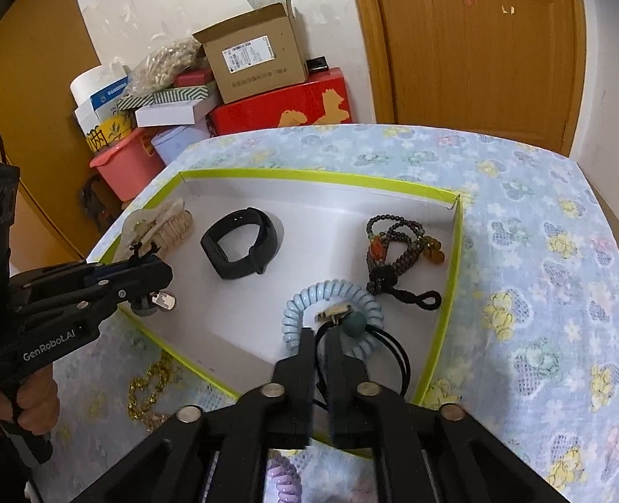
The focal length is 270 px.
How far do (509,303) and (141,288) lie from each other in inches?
8.68

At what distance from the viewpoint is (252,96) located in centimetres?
65.5

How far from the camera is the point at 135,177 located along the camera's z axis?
2.348 feet

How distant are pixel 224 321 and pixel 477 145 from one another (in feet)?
0.95

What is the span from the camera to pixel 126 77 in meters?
0.64

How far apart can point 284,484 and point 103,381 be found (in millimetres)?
168

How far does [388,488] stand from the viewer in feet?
0.12

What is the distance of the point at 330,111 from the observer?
2.248 feet

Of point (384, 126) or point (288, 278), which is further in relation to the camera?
point (384, 126)

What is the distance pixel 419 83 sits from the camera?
2.251 feet

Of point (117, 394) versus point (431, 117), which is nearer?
point (117, 394)

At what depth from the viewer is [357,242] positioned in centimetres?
17.9

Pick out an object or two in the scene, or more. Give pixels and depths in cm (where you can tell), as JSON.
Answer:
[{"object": "lilac spiral hair tie", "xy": [282, 493]}, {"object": "pale blue floral cloth", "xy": [538, 237], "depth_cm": 14.5}, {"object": "dark green bead", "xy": [353, 325], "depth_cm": 12.7}, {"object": "pale blue spiral hair tie", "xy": [301, 307]}, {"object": "metal tag", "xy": [163, 301], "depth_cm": 16.0}]

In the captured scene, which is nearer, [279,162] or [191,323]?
[191,323]

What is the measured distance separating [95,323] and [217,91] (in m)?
0.76

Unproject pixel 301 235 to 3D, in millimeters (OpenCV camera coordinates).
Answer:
(-6, -12, 196)

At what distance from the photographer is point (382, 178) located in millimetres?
169

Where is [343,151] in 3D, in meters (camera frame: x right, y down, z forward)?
(0.035, -0.106, 0.270)
